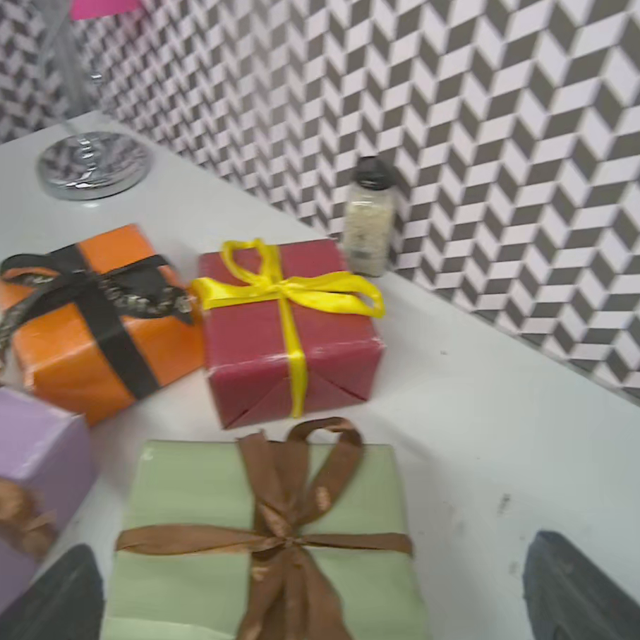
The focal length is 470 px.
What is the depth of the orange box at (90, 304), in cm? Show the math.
Physical size ≈ 14.2 cm
Endpoints: (65, 247), (132, 402)
Apparent size = √((132 − 65)² + (402 − 247)²) = 169 px
Distance = focal length × physical size ÷ apparent size = 470 × 14.2 ÷ 169 = 39.5 cm
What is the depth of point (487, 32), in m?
0.391
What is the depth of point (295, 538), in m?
0.278
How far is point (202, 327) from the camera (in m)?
0.384
